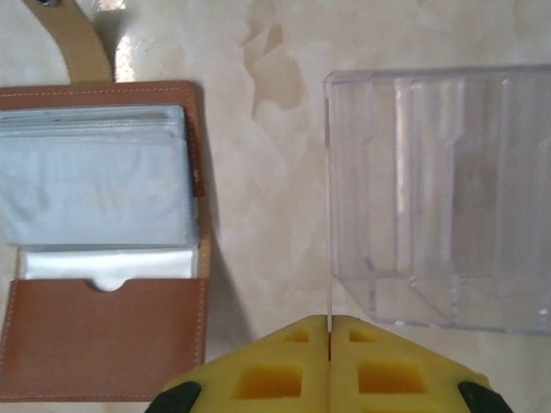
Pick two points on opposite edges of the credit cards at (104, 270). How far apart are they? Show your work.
Actual span: about 9.5 cm
Edges: (20, 271), (197, 269)
Span in the image = sqrt((197 - 20)^2 + (271 - 269)^2) = 177 px
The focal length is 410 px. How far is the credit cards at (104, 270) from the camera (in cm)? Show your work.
Depth = focal length * actual span / span in the image = 410 * 9.5 / 177 = 22.0 cm
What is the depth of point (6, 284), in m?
0.228
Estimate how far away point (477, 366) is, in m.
0.228
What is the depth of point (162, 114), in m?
0.196
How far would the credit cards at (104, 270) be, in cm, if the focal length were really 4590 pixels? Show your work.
Depth = focal length * actual span / span in the image = 4590 * 9.5 / 177 = 246.4 cm
